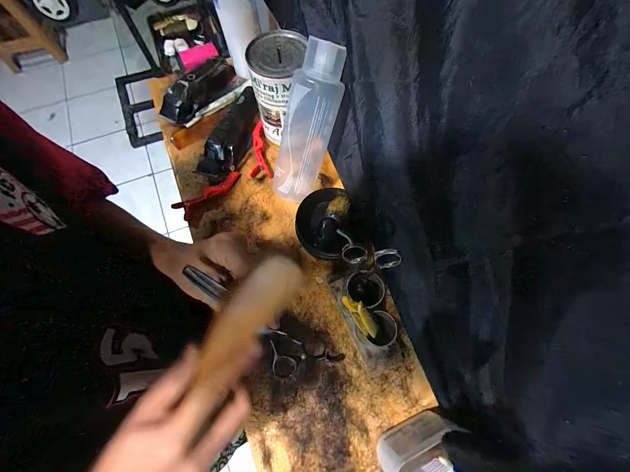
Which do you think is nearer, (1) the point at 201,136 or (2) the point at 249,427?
(2) the point at 249,427

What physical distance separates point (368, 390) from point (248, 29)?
22.40 inches

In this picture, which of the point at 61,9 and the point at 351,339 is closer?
the point at 351,339

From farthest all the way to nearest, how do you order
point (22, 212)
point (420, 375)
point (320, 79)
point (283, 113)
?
point (283, 113) → point (420, 375) → point (320, 79) → point (22, 212)

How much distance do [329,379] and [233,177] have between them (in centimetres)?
32.4

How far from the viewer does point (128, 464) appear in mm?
182

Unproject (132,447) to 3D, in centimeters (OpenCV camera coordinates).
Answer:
(-12.7, 14.7, 18.5)

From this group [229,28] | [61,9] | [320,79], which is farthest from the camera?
[61,9]

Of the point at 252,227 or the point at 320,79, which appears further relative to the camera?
the point at 252,227

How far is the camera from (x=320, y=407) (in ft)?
1.036

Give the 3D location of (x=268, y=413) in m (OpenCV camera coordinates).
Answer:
(-0.055, 0.210, 0.315)

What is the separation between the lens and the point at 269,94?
0.350 metres

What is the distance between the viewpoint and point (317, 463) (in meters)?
0.297

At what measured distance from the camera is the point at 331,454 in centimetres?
29.9

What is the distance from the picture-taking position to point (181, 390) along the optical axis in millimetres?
205

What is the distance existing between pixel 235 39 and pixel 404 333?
528mm

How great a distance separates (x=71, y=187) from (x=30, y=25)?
8.315 feet

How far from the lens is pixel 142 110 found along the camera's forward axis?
158.7 centimetres

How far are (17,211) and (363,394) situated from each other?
1.205 ft

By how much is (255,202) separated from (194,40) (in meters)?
0.969

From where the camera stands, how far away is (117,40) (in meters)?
1.855

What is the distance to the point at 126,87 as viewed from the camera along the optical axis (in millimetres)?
1697

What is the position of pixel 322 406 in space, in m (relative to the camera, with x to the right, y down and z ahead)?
(0.009, 0.203, 0.316)
